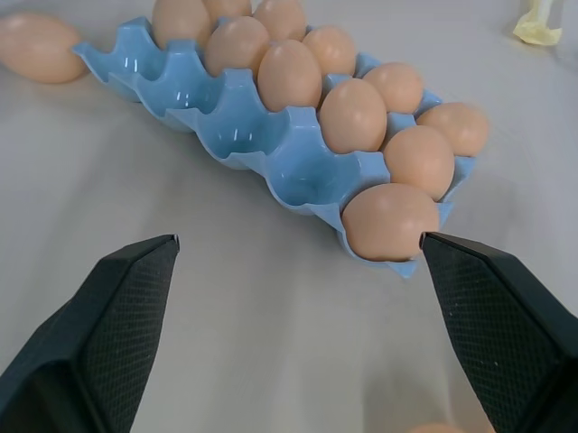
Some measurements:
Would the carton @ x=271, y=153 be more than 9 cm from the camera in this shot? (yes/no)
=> yes
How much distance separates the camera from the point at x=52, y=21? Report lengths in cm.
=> 22.0
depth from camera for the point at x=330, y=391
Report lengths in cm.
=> 15.9
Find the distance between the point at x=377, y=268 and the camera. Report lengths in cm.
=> 19.8
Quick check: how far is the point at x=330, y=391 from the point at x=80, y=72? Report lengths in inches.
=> 9.6
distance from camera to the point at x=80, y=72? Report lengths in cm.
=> 23.2
